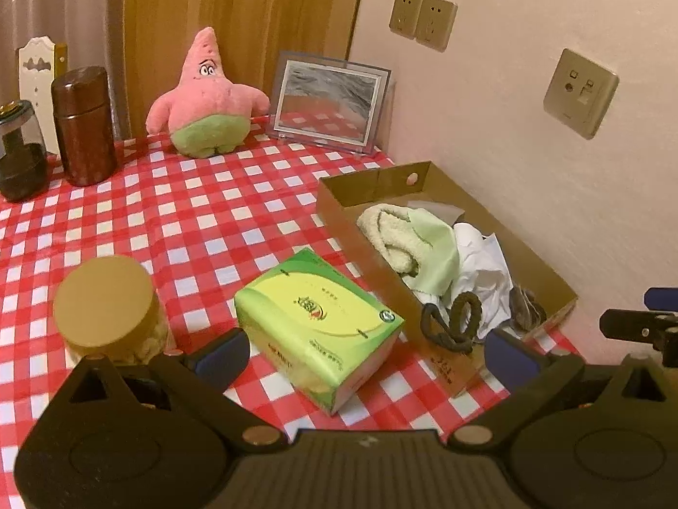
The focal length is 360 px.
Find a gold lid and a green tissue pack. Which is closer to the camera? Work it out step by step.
Gold lid: pixel (106, 303), depth: about 21.5 cm
Green tissue pack: pixel (327, 334), depth: about 29.4 cm
Comparison: 21.5 < 29.4
Answer: gold lid
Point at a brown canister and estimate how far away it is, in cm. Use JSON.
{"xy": [79, 92], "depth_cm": 39.6}
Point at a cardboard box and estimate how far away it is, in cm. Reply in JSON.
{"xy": [340, 211], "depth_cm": 46.2}
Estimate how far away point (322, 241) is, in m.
0.50
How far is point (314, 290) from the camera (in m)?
0.33
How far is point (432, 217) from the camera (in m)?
0.40
